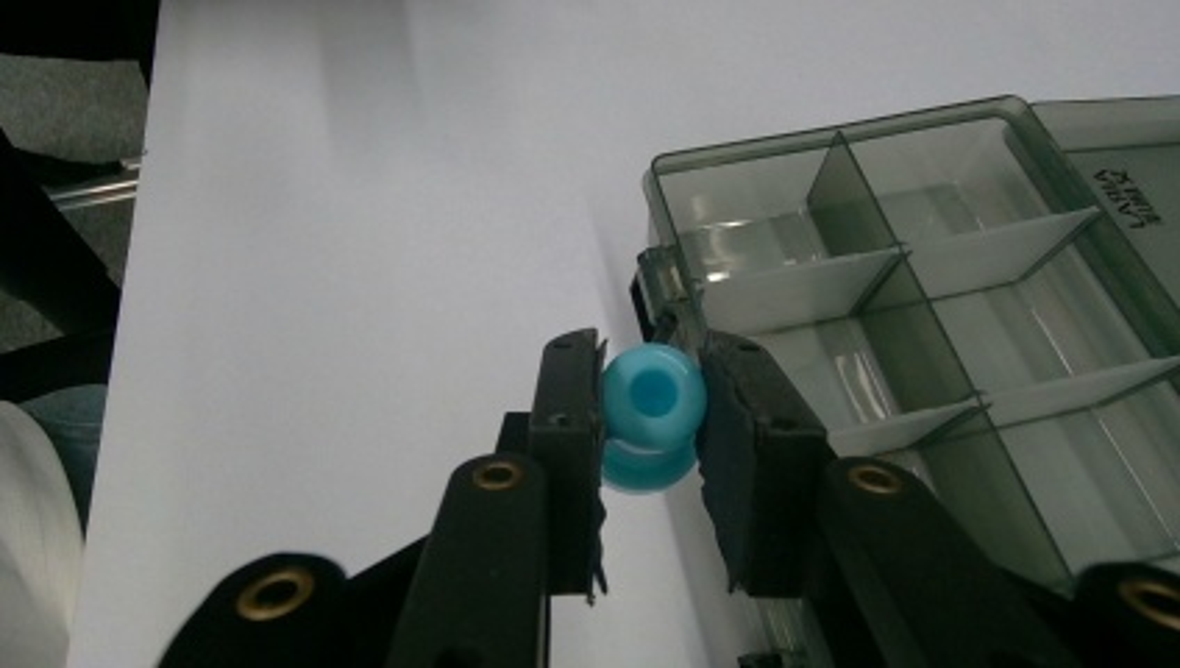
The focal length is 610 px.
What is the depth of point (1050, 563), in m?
0.14
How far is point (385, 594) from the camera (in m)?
0.06
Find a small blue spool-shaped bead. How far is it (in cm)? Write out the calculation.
Position in the image: (649, 416)
Edges: (654, 343), (654, 491)
Apparent size = 491 - 343 = 148 px
Real size ~ 2.4 cm
Depth = focal length * real size / apparent size = 610 * 2.4 / 148 = 9.9 cm
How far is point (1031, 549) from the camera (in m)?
0.15
